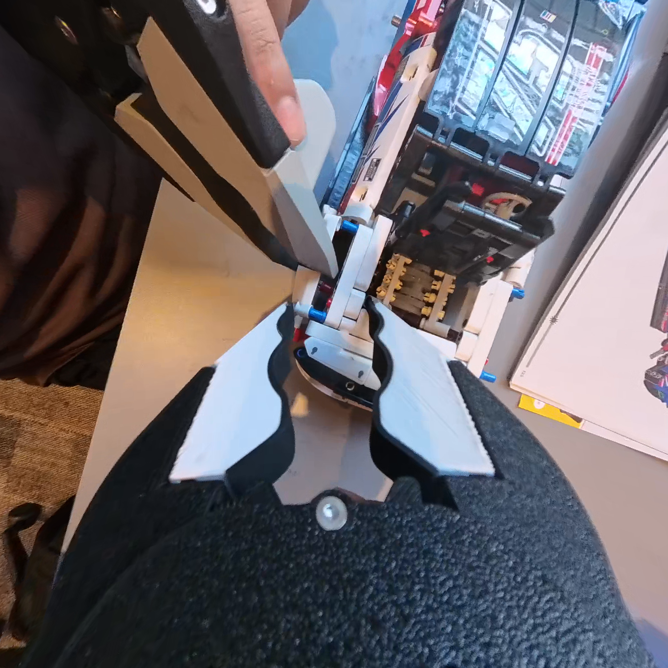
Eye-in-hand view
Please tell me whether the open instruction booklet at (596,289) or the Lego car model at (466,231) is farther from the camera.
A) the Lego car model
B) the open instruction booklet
B
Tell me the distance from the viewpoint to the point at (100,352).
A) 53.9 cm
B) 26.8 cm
B
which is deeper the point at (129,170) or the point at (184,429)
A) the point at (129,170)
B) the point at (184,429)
A
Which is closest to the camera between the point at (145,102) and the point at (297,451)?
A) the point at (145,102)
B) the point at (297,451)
A
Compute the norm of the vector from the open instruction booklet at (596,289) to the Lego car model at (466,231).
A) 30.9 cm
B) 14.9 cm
B
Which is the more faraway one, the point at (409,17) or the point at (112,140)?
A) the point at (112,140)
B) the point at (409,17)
A
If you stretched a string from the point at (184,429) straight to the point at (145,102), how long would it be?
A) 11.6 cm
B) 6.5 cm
A
